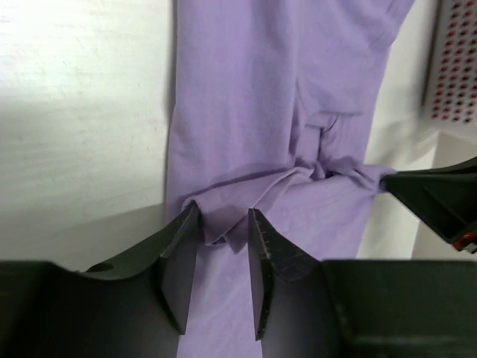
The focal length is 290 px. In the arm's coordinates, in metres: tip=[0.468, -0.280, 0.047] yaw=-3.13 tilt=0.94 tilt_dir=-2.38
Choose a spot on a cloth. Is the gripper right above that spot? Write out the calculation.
Cloth: at (279, 77)
Going straight down, the gripper lands at: (199, 205)
Error right in the image ≈ 0.061 m
Error up in the image ≈ 0.068 m
Image right, in the arm's axes = (cos(yaw), sin(yaw)) = (cos(-3.13), sin(-3.13)) = (-1.000, -0.012)
Image up, in the arm's axes = (-sin(yaw), cos(yaw)) = (0.012, -1.000)
Move = error right × image right + error up × image up = 0.061 × (-1.000, -0.012) + 0.068 × (0.012, -1.000) = (-0.060, -0.069) m
Goal = tip + move = (0.468, -0.280) + (-0.060, -0.069) = (0.408, -0.349) m
Distance to move = √((-0.060)² + (-0.069)²) = 0.091 m
Lined up (within 0.02 m)? 0.091 ≥ 0.02, so no
